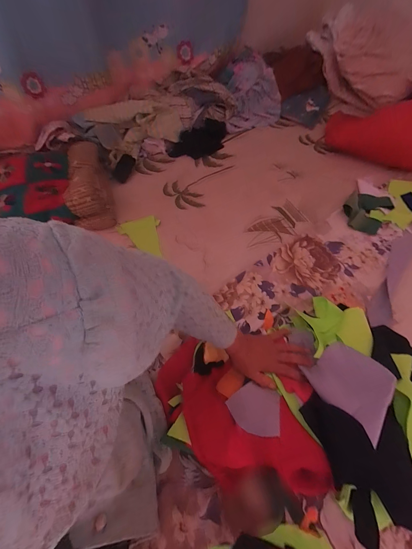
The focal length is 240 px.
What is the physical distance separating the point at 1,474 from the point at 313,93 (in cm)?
125.4

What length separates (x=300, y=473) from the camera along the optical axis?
40.2 centimetres

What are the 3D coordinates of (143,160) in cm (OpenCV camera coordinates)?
(-22.6, -41.1, 85.4)

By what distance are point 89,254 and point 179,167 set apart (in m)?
0.738

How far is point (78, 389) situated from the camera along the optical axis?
0.201 m

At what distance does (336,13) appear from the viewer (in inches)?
34.68

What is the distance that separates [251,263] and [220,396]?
34.5 centimetres

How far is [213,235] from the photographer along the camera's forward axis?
708mm

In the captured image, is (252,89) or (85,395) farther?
(252,89)

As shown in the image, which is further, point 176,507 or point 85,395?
point 176,507

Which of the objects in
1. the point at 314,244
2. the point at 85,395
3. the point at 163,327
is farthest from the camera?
the point at 314,244

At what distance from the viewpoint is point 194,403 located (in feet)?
1.447

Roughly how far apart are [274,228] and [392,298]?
34.5cm

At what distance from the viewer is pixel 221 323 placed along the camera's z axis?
432 millimetres

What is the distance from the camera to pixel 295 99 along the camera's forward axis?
0.901 m

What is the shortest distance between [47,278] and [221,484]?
48.3 cm

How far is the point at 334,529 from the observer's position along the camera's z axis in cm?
39.1

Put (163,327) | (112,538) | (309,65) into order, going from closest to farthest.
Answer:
(163,327)
(112,538)
(309,65)

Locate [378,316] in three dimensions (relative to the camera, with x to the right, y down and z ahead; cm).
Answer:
(41.0, 10.0, 56.2)

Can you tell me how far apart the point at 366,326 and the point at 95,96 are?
103.8 centimetres

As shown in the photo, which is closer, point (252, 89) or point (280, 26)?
point (252, 89)

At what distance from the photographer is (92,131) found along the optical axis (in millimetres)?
798

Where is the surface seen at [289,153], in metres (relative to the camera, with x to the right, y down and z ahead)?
(0.291, -0.420, 0.822)
